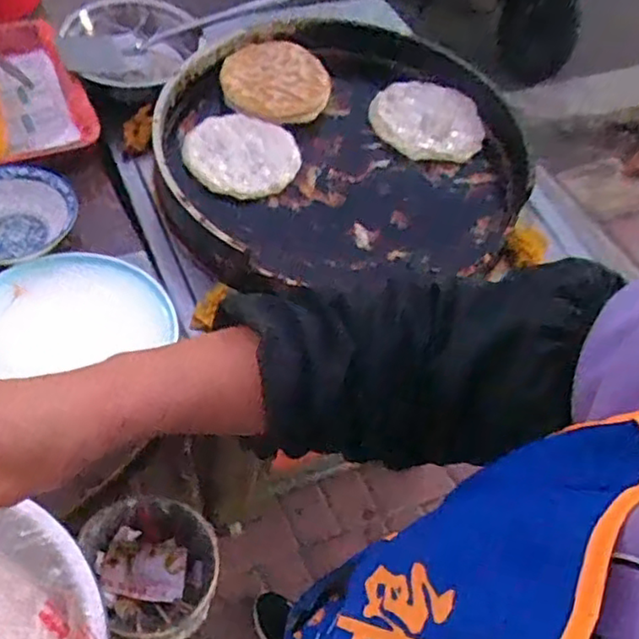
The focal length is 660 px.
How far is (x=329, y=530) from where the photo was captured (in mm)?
1461

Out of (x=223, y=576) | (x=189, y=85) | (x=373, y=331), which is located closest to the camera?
(x=373, y=331)

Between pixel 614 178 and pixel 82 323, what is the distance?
2230mm

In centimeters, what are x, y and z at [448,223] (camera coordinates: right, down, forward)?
(18.8, -13.9, 103.2)

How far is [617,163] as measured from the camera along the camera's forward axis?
252.0cm

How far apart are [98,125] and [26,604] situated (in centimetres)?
70.5

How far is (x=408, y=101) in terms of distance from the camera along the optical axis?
3.723 ft

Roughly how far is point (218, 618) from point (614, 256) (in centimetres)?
190.8

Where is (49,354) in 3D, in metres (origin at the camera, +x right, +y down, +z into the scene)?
(-0.345, 0.044, 0.813)

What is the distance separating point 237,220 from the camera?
0.958m

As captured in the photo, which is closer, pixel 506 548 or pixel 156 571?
pixel 506 548

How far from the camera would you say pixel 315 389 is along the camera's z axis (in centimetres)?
36.7

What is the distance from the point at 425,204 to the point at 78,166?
521mm

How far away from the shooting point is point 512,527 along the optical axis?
0.274 meters

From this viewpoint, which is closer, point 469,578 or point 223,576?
point 469,578

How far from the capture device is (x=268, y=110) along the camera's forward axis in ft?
3.558

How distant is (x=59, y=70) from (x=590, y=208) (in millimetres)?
1955

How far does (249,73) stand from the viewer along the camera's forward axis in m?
1.108

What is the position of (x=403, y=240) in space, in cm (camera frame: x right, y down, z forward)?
(11.6, -10.9, 98.1)

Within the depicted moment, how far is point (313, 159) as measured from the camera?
1056 millimetres

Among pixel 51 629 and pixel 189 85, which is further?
pixel 189 85

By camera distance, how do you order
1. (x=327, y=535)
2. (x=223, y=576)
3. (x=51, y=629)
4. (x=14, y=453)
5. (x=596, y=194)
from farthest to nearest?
(x=596, y=194), (x=327, y=535), (x=223, y=576), (x=51, y=629), (x=14, y=453)

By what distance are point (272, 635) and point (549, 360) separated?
116.9cm
